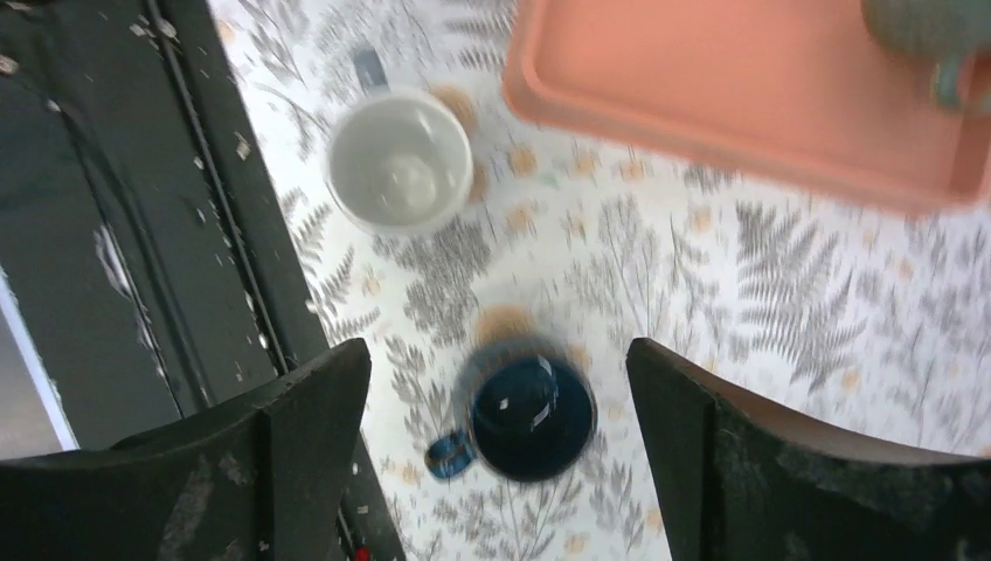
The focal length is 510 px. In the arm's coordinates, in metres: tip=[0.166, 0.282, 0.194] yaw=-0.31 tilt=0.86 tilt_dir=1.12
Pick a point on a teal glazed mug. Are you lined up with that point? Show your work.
Teal glazed mug: at (934, 29)
Going straight down, the gripper lands at: (455, 308)
Gap right in the picture ≈ 0.294 m
Gap up in the picture ≈ 0.172 m
Picture right, in the arm's axes = (cos(yaw), sin(yaw)) = (cos(-0.31), sin(-0.31)) = (0.952, -0.305)
Picture up, in the arm's axes = (-sin(yaw), cos(yaw)) = (0.305, 0.952)
Move = gap right · picture right + gap up · picture up = 0.294 · (0.952, -0.305) + 0.172 · (0.305, 0.952) = (0.332, 0.074) m
Target = tip + move = (0.166, 0.282) + (0.332, 0.074) = (0.498, 0.356) m
Length of the move = √(0.332² + 0.074²) = 0.340 m
Lined up (within 0.02 m)? 0.340 ≥ 0.02, so no
